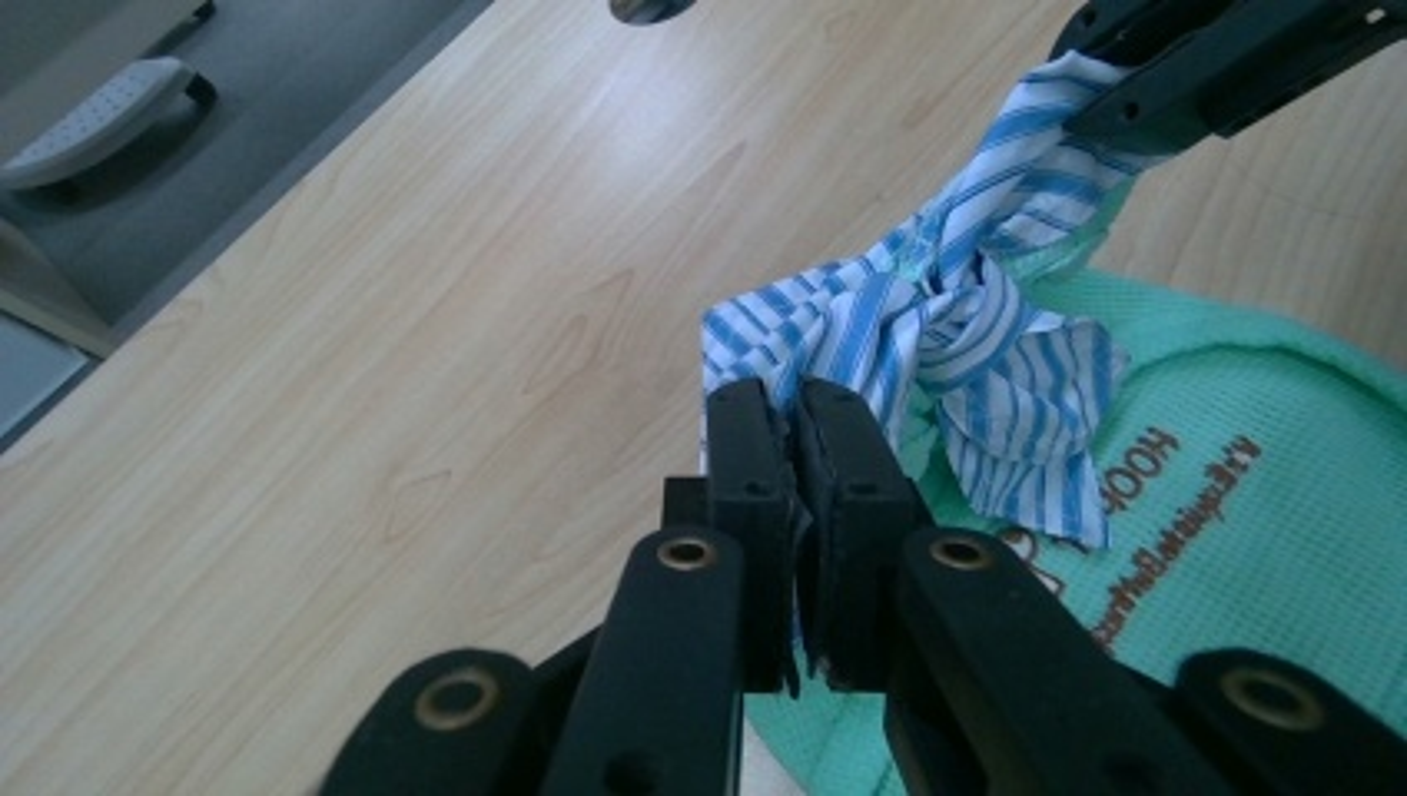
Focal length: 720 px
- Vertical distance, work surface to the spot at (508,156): 0 centimeters
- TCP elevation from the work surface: 11 centimeters
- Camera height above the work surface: 21 centimeters
